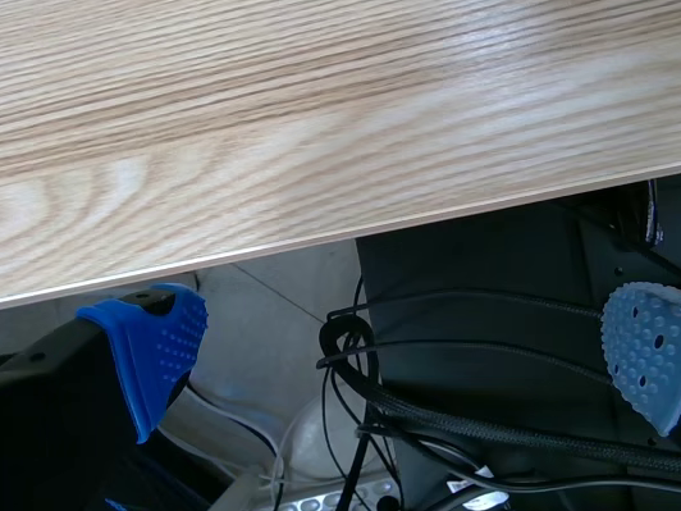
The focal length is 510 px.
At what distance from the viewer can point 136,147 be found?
0.152 m

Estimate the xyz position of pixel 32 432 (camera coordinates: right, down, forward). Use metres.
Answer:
(-0.041, 0.023, 0.067)

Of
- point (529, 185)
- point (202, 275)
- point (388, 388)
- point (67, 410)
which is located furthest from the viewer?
point (202, 275)

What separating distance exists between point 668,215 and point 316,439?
672 millimetres

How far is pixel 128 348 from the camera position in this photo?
0.284ft

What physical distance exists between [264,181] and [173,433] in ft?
2.782

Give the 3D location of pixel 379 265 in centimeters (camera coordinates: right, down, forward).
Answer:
(2.9, 0.8, 36.7)

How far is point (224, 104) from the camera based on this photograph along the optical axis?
0.149m

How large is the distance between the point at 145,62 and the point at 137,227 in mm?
49

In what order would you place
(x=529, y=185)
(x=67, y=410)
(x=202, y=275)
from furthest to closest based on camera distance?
(x=202, y=275) > (x=529, y=185) > (x=67, y=410)

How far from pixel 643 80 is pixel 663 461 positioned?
259mm

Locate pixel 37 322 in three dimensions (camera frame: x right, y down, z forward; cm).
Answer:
(-54.5, 12.1, 92.2)

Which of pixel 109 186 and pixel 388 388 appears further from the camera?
pixel 388 388

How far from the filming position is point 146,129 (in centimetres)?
15.2

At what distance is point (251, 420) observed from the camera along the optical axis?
33.96 inches

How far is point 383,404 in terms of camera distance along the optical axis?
13.85 inches

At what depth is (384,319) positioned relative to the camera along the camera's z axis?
366mm

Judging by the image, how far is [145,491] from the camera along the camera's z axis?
73.4 centimetres

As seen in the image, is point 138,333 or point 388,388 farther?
point 388,388

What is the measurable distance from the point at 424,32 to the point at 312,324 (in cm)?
74.1

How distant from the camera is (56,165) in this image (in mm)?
155

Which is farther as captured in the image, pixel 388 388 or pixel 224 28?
pixel 388 388
